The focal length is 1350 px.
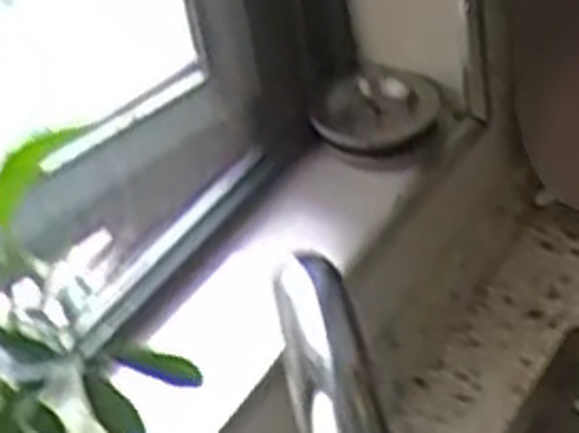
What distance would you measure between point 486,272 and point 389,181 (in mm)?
117

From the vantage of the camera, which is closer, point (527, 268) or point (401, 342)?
point (401, 342)

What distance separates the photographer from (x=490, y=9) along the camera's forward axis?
2.930 feet

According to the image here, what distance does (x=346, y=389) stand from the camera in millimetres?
383

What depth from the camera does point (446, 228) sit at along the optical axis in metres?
0.903

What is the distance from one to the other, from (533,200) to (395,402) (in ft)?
0.663

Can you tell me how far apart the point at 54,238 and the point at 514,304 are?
412mm

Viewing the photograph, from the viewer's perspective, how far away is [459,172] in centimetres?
90.6

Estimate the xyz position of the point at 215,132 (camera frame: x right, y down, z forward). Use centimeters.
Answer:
(-5.3, -6.0, 98.0)

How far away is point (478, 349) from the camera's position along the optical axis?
884 millimetres

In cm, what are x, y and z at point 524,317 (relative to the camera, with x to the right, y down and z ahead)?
(15.9, 6.8, 90.2)

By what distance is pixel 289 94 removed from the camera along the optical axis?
89.5cm

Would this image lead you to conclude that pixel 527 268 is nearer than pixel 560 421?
No

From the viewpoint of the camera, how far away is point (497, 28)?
0.910 m

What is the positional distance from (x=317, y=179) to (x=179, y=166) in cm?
18.5

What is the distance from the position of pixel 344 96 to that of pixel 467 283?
152 millimetres

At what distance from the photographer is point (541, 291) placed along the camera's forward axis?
3.014ft

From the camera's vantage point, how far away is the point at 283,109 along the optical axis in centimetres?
89.6

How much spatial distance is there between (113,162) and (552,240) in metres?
0.351

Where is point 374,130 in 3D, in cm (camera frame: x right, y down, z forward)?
(5.6, -5.7, 89.4)
